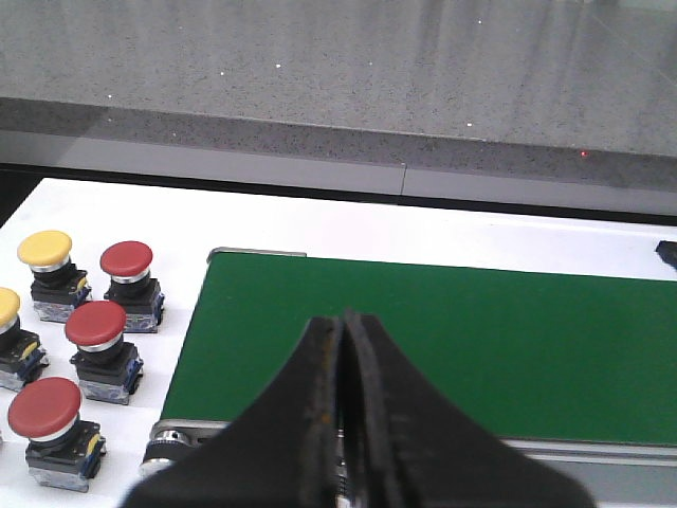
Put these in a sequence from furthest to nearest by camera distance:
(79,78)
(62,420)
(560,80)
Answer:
(560,80) > (79,78) > (62,420)

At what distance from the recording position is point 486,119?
1.941 ft

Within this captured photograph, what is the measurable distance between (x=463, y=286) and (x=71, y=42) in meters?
0.59

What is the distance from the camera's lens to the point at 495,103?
629 millimetres

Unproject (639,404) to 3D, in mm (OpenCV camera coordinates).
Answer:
(193, 112, 336)

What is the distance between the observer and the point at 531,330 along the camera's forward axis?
1.243 feet

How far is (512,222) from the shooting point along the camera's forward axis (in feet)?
1.97

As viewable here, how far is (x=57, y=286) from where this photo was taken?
0.42m

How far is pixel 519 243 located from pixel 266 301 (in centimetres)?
31.6

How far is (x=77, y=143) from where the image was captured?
1.906 ft

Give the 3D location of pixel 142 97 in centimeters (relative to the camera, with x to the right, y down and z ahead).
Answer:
(-21.3, -14.3, 56.4)

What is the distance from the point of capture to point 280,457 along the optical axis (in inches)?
2.43

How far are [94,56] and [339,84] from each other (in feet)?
0.99

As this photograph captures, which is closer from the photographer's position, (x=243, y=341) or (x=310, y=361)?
(x=310, y=361)

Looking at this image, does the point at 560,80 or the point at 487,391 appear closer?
the point at 487,391

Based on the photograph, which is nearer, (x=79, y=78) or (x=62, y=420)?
(x=62, y=420)

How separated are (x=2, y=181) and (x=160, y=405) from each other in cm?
39.2

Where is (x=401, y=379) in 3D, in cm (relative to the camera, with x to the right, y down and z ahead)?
(1.0, 2.5, 8.7)

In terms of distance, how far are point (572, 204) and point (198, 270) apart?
0.43 m

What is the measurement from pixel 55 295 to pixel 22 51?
38.6 centimetres

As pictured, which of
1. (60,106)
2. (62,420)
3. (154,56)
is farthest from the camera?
(154,56)

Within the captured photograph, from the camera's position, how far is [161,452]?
0.946 ft

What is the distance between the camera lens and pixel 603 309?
0.40m
